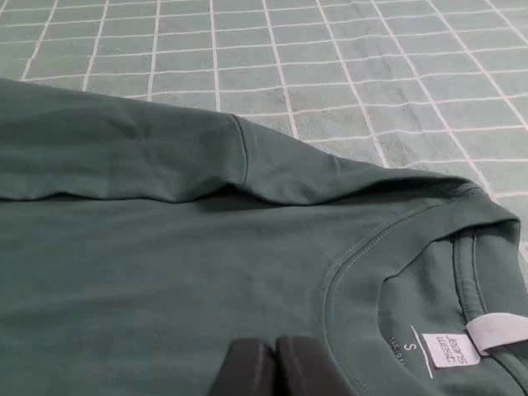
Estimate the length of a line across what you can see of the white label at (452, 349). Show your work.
Actual size ~ 2.0 cm
Opposite edges: (428, 351), (474, 348)
Apparent size = sqrt((474 - 428)**2 + (351 - 348)**2) = 46 px
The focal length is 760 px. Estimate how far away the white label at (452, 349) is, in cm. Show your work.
Distance = focal length * actual size / apparent size = 760 * 2.0 / 46 = 33.0 cm
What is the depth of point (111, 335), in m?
0.34
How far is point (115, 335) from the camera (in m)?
0.34
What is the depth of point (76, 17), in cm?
68.5
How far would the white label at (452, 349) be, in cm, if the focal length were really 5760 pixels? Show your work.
Distance = focal length * actual size / apparent size = 5760 * 2.0 / 46 = 250.4 cm
